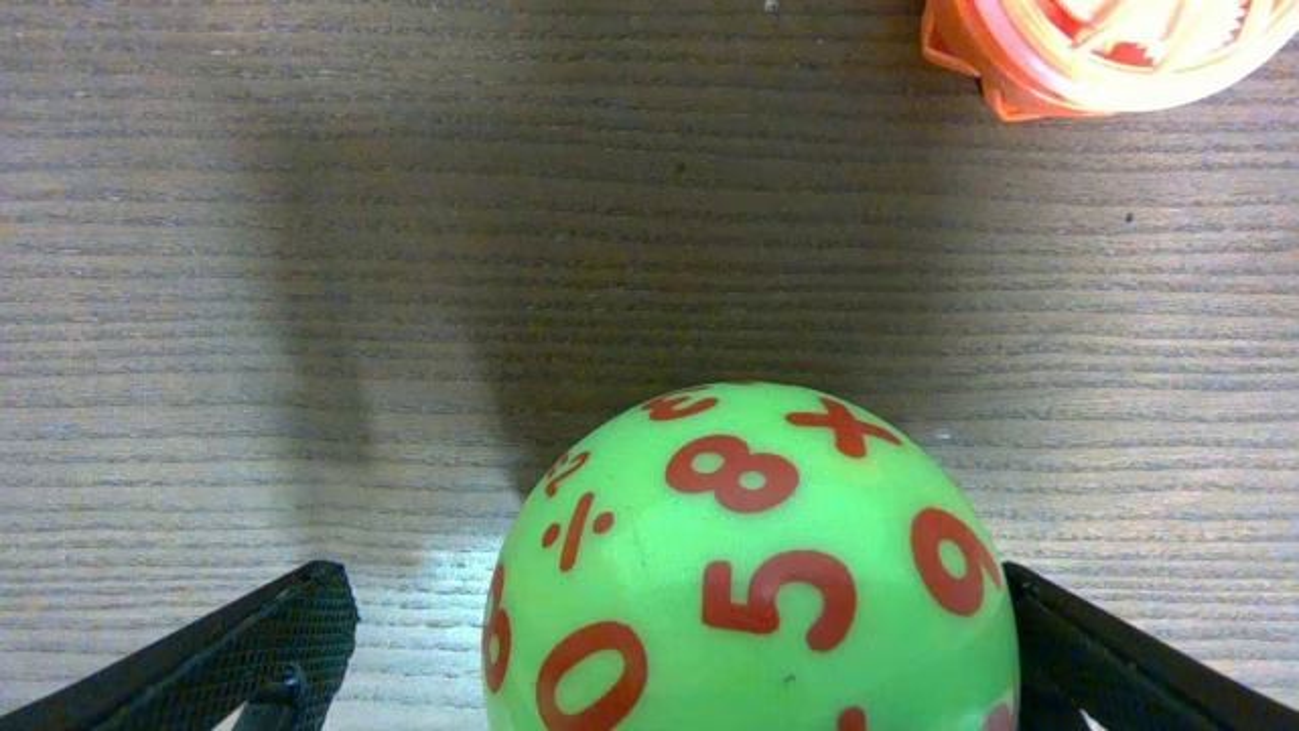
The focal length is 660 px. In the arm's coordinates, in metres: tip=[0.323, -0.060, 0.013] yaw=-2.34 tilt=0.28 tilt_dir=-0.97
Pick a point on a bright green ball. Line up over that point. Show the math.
Bright green ball: pixel (751, 569)
Where the gripper would land: (642, 527)
Gap right in the picture ≈ 0.010 m
Gap up in the picture ≈ 0.019 m (measured parallel to the ground, though from here the point appears below the landing spot)
Picture right, in the arm's axes = (cos(yaw), sin(yaw)) = (cos(-2.34), sin(-2.34)) = (-0.696, -0.718)
Picture up, in the arm's axes = (-sin(yaw), cos(yaw)) = (0.718, -0.696)
Move = gap right × picture right + gap up × picture up = 0.010 × (-0.696, -0.718) + 0.019 × (0.718, -0.696) = (0.007, -0.020) m
Target = tip + move = (0.323, -0.060) + (0.007, -0.020) = (0.330, -0.080) m
Length of the move = √(0.007² + (-0.020)²) = 0.021 m
Lined up already (within 0.02 m)? 0.021 ≥ 0.02, so no
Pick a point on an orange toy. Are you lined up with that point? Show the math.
Orange toy: pixel (1086, 47)
Where the gripper would land: (642, 527)
Gap right in the picture ≈ 0.056 m
Gap up in the picture ≈ 0.077 m
Picture right, in the arm's axes = (cos(yaw), sin(yaw)) = (cos(-2.34), sin(-2.34)) = (-0.696, -0.718)
Picture up, in the arm's axes = (-sin(yaw), cos(yaw)) = (0.718, -0.696)
Move = gap right × picture right + gap up × picture up = 0.056 × (-0.696, -0.718) + 0.077 × (0.718, -0.696) = (0.016, -0.094) m
Target = tip + move = (0.323, -0.060) + (0.016, -0.094) = (0.339, -0.154) m
Length of the move = √(0.016² + (-0.094)²) = 0.095 m
Lined up (within 0.02 m)? 0.095 ≥ 0.02, so no
